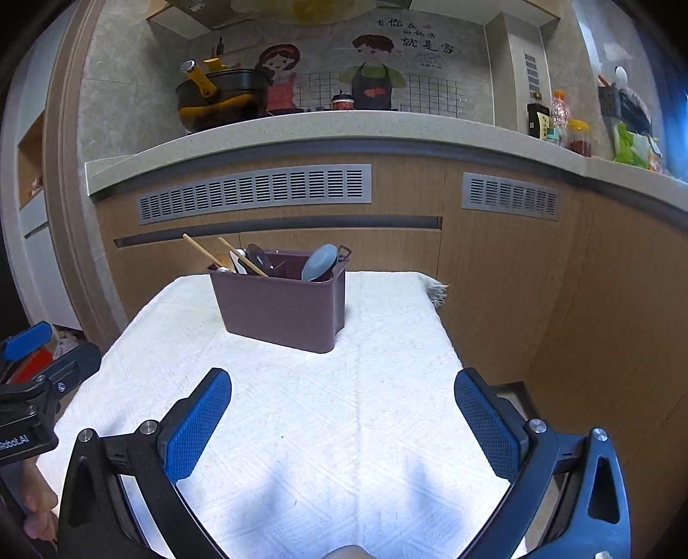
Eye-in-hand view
- point (x=293, y=290) vs point (x=453, y=453) nearer: point (x=453, y=453)
- greater camera distance (point (x=311, y=171), point (x=378, y=469)): point (x=311, y=171)
- sensor-to-point (x=282, y=198) distance: 0.508 meters
- point (x=310, y=98) distance from viewpoint: 0.844 meters
- range point (x=310, y=98) to point (x=428, y=75): 0.496 meters
- point (x=428, y=75) distance to camera: 0.766 meters
